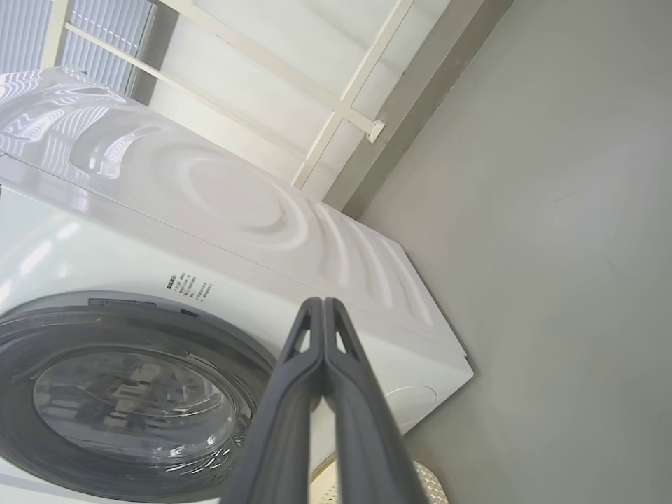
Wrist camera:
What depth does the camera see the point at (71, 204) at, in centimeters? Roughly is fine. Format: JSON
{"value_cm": 30}
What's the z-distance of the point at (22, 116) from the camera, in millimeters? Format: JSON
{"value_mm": 344}
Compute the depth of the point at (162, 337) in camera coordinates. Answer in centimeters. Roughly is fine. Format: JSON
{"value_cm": 35}
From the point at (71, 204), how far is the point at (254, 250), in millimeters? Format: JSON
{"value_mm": 186}
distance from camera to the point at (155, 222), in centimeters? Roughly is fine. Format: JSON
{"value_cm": 34}
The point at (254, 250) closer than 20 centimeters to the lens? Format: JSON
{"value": false}
